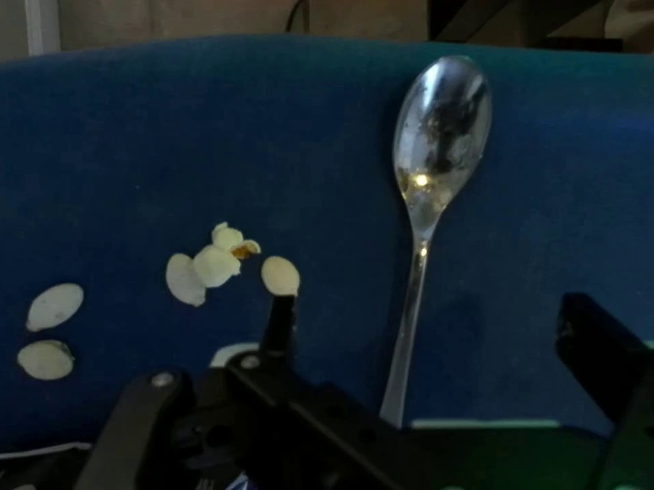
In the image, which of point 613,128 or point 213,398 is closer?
point 213,398

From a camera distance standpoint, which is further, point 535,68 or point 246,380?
point 535,68

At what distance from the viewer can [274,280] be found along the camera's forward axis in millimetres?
186

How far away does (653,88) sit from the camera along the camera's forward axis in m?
0.183

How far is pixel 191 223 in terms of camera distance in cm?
18.3

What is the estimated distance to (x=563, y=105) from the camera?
0.593ft

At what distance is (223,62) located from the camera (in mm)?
177

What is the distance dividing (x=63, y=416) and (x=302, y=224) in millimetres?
115

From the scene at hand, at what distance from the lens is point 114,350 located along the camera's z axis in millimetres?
188

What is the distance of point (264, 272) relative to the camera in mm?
186

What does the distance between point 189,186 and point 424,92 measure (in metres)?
0.090

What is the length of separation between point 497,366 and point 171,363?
4.97 inches

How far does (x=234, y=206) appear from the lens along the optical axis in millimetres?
183

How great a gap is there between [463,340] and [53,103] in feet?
0.569

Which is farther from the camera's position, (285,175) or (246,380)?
(285,175)

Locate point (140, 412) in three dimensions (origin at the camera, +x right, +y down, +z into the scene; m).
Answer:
(-0.036, 0.032, 0.097)

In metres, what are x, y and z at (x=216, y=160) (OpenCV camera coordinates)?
(-0.039, -0.030, 0.180)

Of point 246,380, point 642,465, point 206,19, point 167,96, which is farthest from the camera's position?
point 206,19

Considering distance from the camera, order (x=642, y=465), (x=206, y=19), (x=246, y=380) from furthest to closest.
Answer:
(x=206, y=19) > (x=246, y=380) > (x=642, y=465)

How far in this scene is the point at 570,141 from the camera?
182 millimetres

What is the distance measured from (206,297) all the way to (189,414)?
0.081m

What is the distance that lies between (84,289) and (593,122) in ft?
0.643

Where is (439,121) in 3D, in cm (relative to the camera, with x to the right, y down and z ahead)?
(3.9, -4.3, 17.5)
